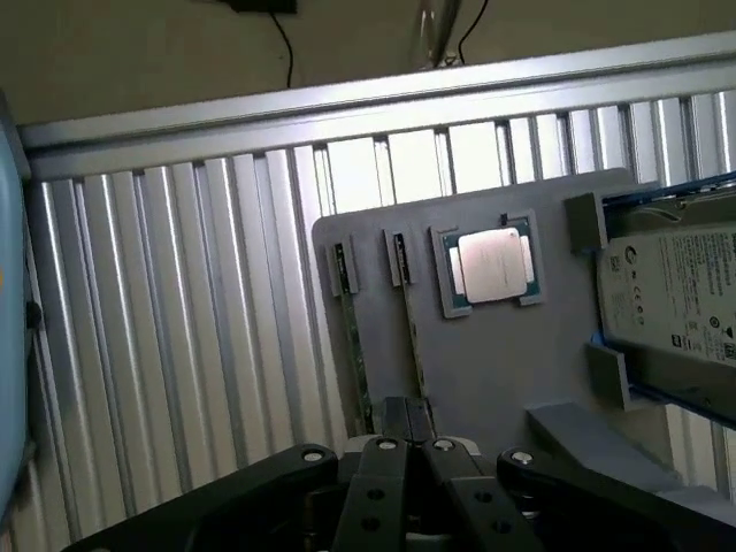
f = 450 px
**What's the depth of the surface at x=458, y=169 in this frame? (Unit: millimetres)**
293 mm

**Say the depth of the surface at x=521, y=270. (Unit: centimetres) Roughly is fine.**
27 cm

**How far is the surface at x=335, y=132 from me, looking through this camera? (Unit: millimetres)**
293 mm

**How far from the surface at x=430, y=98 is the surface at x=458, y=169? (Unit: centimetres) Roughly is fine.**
5 cm

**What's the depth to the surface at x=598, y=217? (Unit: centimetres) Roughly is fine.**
25 cm

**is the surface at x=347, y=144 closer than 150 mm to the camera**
no

